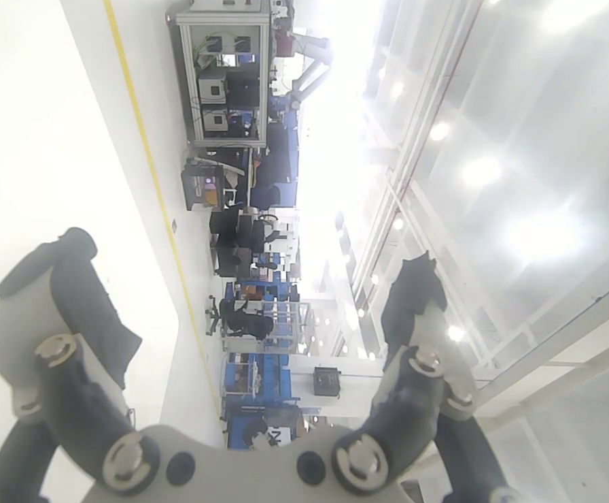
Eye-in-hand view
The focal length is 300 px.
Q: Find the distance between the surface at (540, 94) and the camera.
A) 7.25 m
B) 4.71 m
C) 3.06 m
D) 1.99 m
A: B
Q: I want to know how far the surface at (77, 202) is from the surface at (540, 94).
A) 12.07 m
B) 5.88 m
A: B
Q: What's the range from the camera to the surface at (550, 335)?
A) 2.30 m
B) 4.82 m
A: B
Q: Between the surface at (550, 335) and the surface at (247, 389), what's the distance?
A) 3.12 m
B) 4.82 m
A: B
